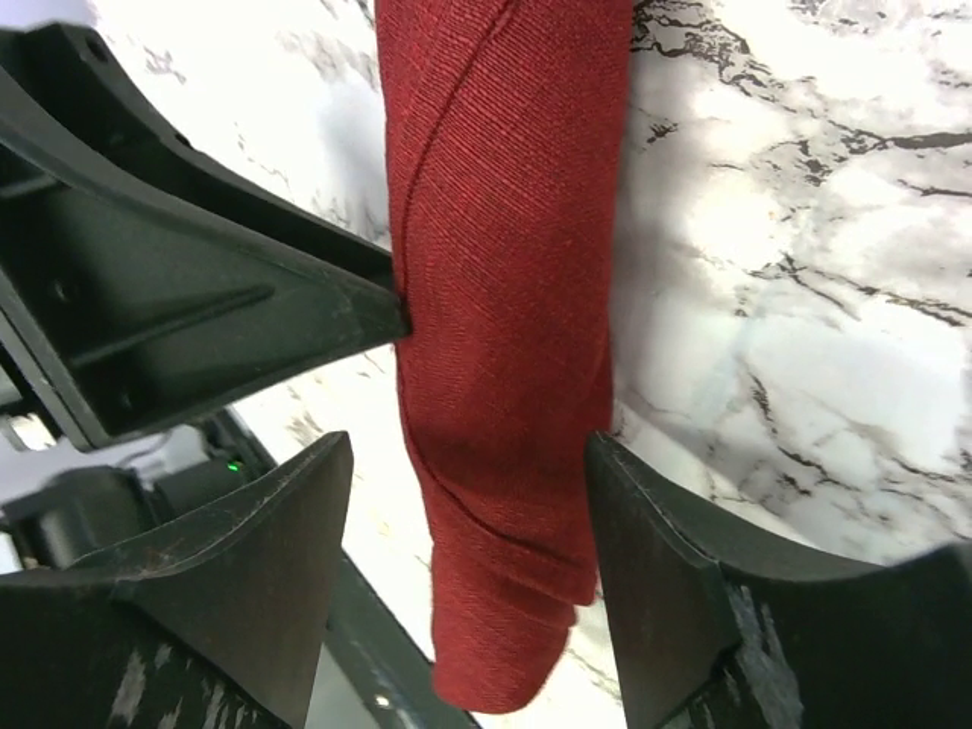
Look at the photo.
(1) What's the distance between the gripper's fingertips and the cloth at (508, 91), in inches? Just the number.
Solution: 3.2
